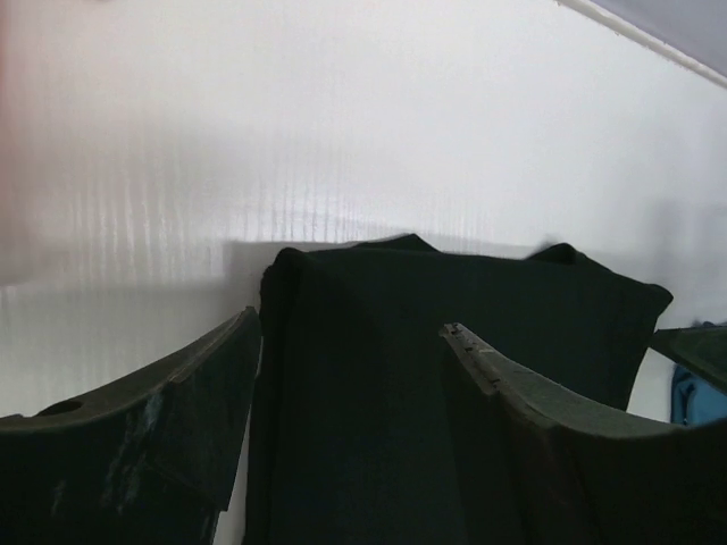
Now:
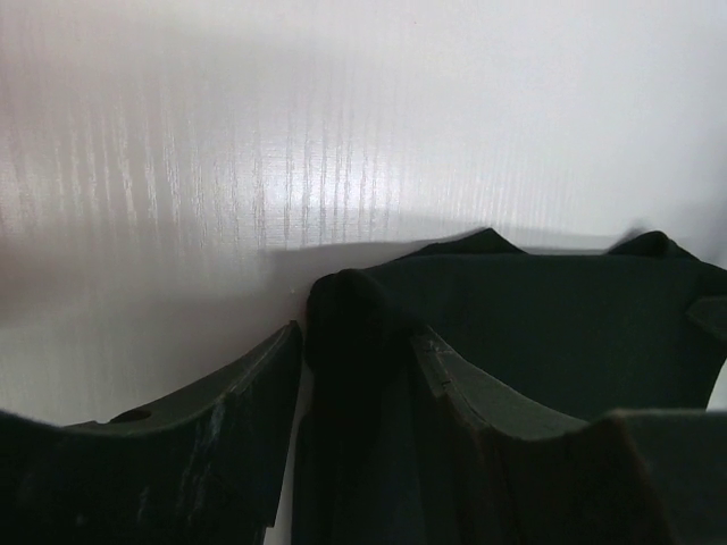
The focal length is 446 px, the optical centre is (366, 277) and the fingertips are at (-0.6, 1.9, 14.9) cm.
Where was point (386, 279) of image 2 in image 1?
[329, 265]
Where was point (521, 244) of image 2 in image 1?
[443, 248]
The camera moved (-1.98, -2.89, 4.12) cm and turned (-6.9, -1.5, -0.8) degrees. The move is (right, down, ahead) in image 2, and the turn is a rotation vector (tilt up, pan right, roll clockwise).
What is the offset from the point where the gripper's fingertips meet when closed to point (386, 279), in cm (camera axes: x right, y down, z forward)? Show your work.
Match in image 1: (329, 265)
Lens distortion: small
Corrected for the turn = (329, 265) rotated by (6.9, 1.5, 0.8) degrees = (341, 210)
Parallax in y = 210 - 279 = -69 px
Pixels from centre = 210 - 277 = -67 px
Depth = (focal length * move down - pixels from centre * move ahead) / parallax = (446 * (-2.89) - (-67) * 4.12) / (-69) = (-1288.94 - (-276.04)) / (-69) = -1012.9 / (-69) = 14.7 cm
Right of the camera = (x - centre x) * depth / focal length = (386 - 366) * 14.7 / 446 = 0.7 cm
Down from the camera = (y - centre y) * depth / focal length = (279 - 277) * 14.7 / 446 = 0.1 cm
Offset = (right, down, depth) - fingertips = (0.7, 0.1, 14.7) - (-0.6, 1.9, 14.9) = (1.3, -1.8, -0.2) cm
Is that point where the fingertips would close? maybe
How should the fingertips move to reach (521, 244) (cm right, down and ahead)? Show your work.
Match in image 1: (443, 248)
Lens distortion: small
Corrected for the turn = (443, 248) rotated by (6.9, 1.5, 0.8) degrees = (457, 194)
Parallax in x = 457 - 521 = -64 px
Pixels from centre = 457 - 366 = 91 px
Depth = (focal length * move right - pixels from centre * move ahead) / parallax = (446 * (-1.98) - 91 * 4.12) / (-64) = (-883.08 - 374.92) / (-64) = -1258 / (-64) = 19.7 cm
Right of the camera = (x - centre x) * depth / focal length = (521 - 366) * 19.7 / 446 = 6.8 cm
Down from the camera = (y - centre y) * depth / focal length = (244 - 277) * 19.7 / 446 = -1.5 cm
Offset = (right, down, depth) - fingertips = (6.8, -1.5, 19.7) - (-0.6, 1.9, 14.9) = (7.4, -3.4, 4.8) cm
Is that point where the fingertips would close? no
